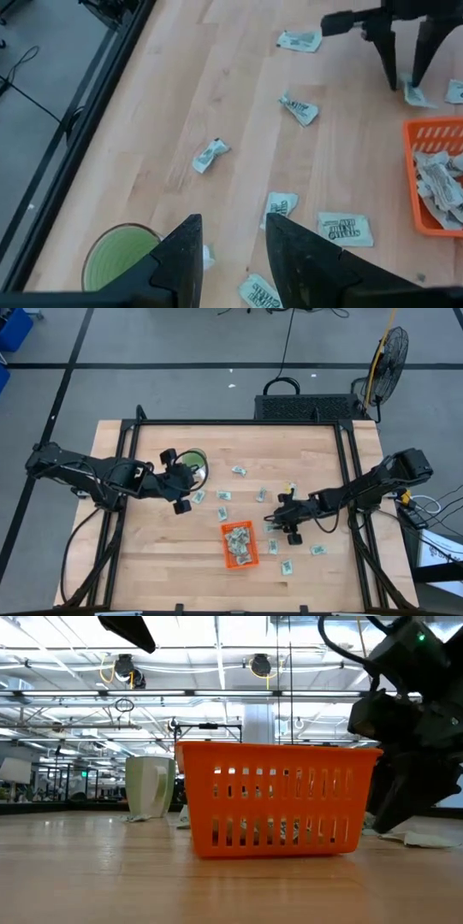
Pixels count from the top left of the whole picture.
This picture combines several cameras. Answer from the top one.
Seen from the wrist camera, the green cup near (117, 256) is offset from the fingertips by 3.5in left.
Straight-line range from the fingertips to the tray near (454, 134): 11.9in.
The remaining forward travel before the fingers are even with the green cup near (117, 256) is 5.4in.
